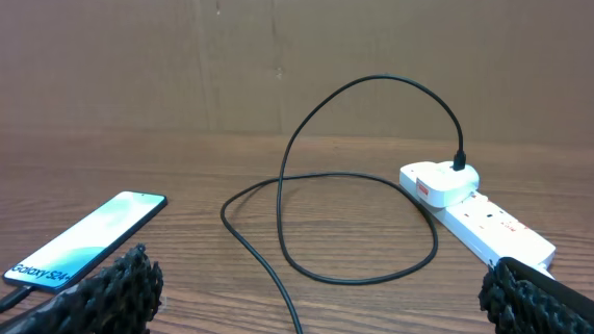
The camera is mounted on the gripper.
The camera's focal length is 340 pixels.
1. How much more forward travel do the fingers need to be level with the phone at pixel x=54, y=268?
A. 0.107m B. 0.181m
B. 0.181m
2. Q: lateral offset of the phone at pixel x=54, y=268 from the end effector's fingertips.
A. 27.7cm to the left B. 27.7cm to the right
A. 27.7cm to the left
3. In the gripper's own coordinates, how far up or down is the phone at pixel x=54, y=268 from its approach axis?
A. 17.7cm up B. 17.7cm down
B. 17.7cm down
